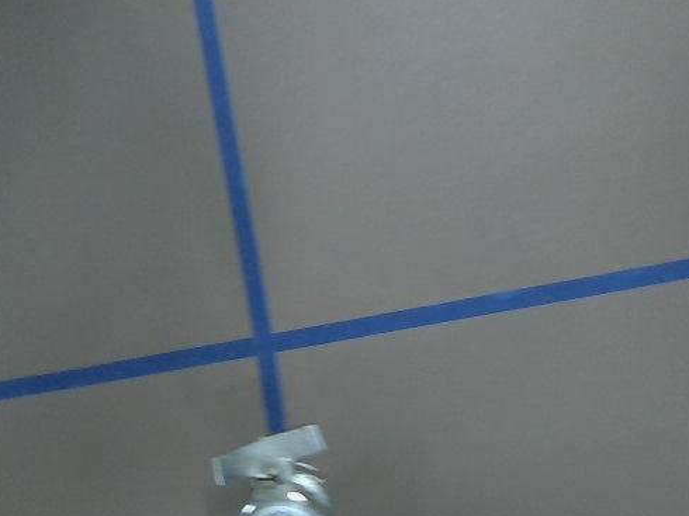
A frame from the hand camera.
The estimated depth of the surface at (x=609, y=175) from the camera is 341 mm.
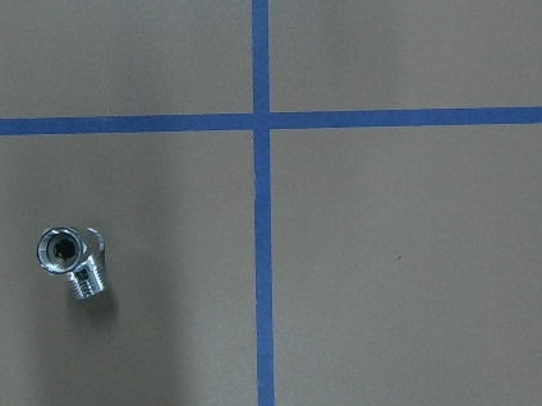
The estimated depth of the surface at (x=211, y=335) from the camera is 362 mm.
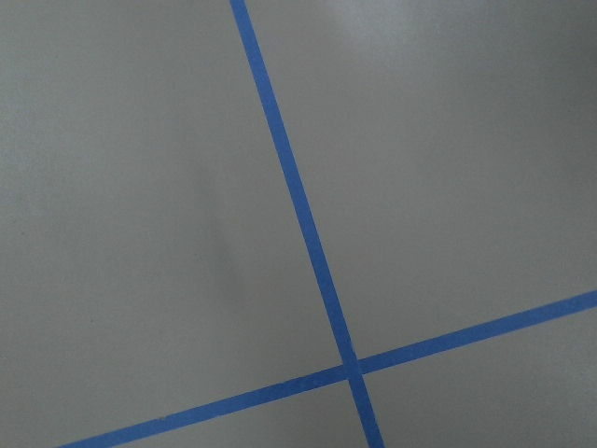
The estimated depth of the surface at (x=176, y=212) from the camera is 304 mm.
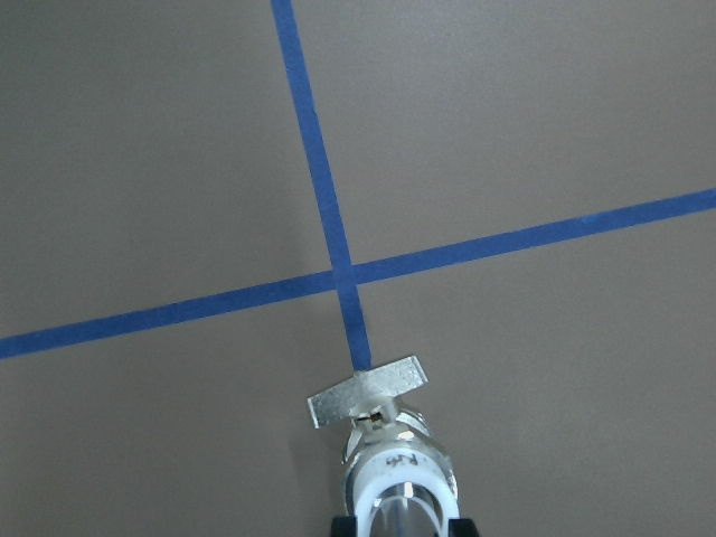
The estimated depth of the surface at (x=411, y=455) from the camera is 180 mm.
